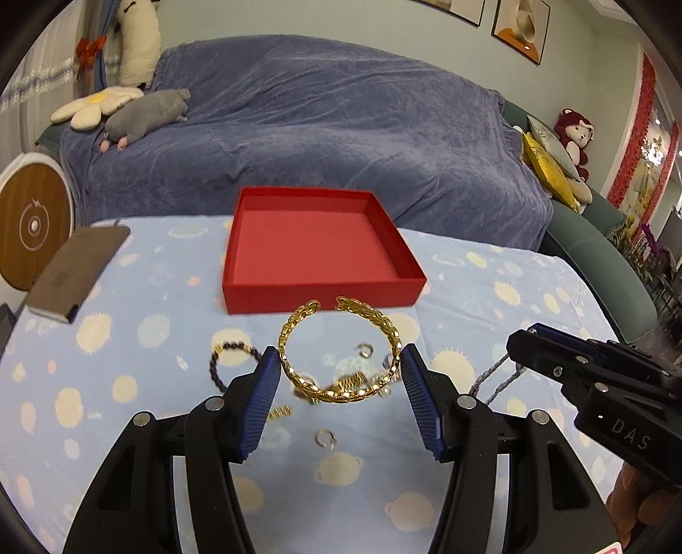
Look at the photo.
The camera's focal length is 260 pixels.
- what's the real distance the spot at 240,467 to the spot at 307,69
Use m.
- roughly 1.365 m
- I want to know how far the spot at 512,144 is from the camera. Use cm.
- roughly 116.2 cm
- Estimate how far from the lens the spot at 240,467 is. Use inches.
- roughly 6.9 in
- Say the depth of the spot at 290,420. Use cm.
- roughly 21.8 cm
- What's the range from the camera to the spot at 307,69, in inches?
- roughly 35.5 in
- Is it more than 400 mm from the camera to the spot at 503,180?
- yes
